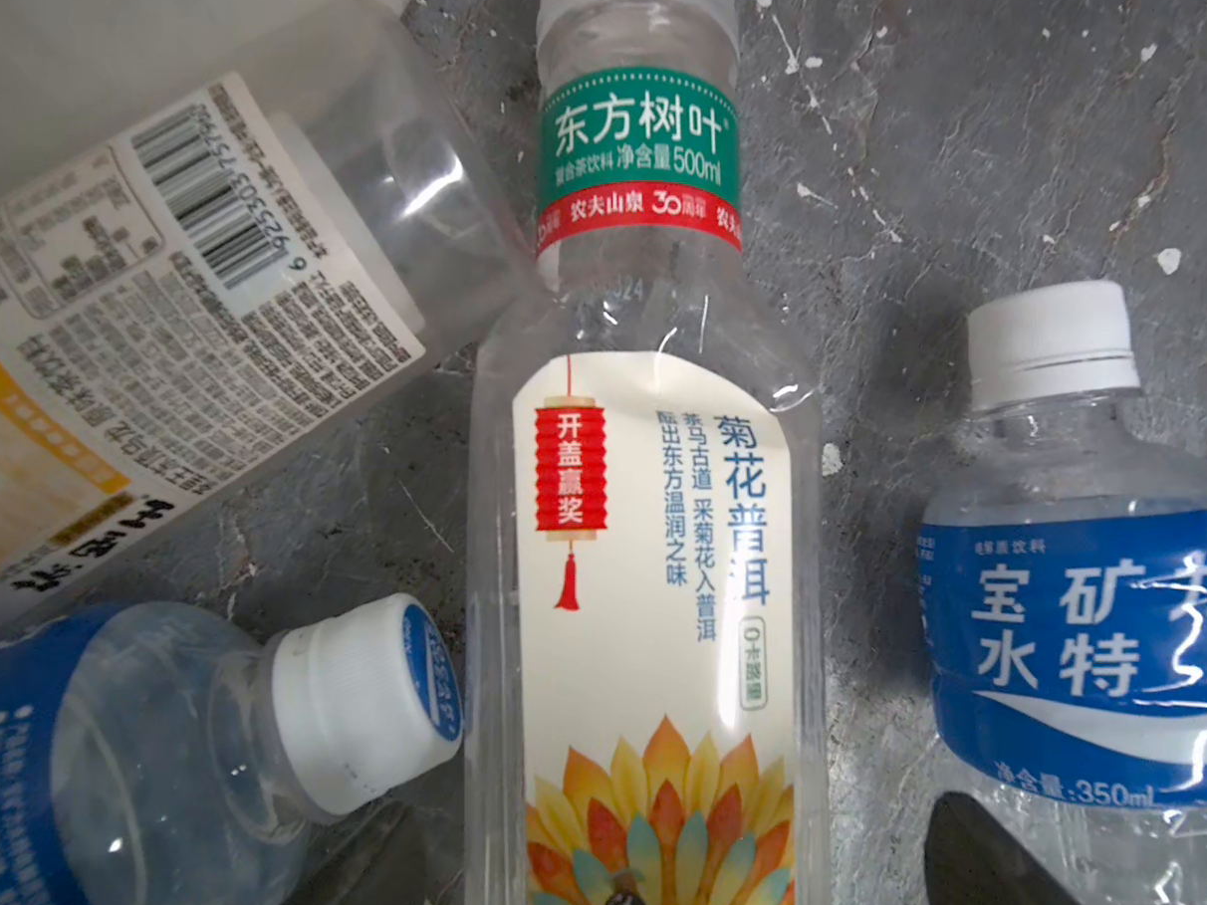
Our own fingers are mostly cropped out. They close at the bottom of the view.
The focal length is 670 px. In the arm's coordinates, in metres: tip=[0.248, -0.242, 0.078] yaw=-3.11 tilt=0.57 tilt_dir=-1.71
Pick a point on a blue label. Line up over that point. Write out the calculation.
Blue label: at (1100, 629)
Where the gripper would land: (671, 845)
Offset right in the image ≈ 0.075 m
Offset up in the image ≈ 0.026 m
Image right, in the arm's axes = (cos(yaw), sin(yaw)) = (cos(-3.11), sin(-3.11)) = (-1.000, -0.032)
Image up, in the arm's axes = (-sin(yaw), cos(yaw)) = (0.032, -1.000)
Move = offset right × image right + offset up × image up = 0.075 × (-1.000, -0.032) + 0.026 × (0.032, -1.000) = (-0.074, -0.028) m
Goal = tip + move = (0.248, -0.242) + (-0.074, -0.028) = (0.174, -0.270) m
Distance to move = √((-0.074)² + (-0.028)²) = 0.079 m
Lined up already (within 0.02 m)? 0.079 ≥ 0.02, so no
